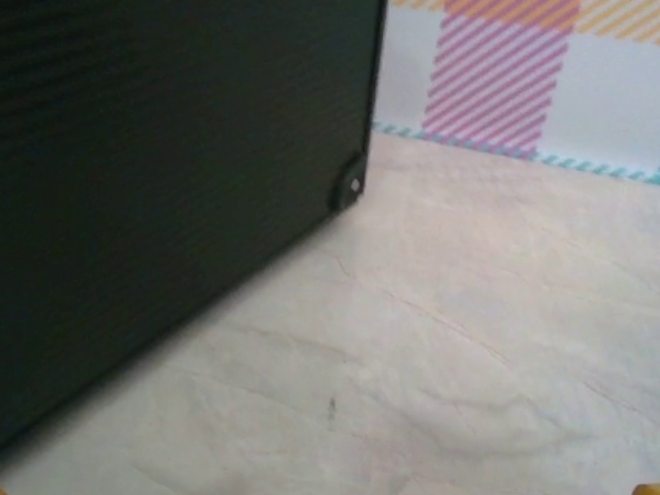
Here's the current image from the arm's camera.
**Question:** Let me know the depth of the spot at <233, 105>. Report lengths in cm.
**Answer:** It's roughly 22.8 cm from the lens.

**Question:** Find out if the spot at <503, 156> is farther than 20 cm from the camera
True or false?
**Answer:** true

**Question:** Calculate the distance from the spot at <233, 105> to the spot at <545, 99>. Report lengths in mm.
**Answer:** Somewhere around 290 mm.

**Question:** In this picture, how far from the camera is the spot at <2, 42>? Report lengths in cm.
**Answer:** Somewhere near 14.8 cm.

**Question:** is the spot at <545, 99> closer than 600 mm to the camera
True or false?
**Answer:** true

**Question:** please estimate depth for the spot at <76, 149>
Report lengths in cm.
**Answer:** Approximately 17.9 cm.

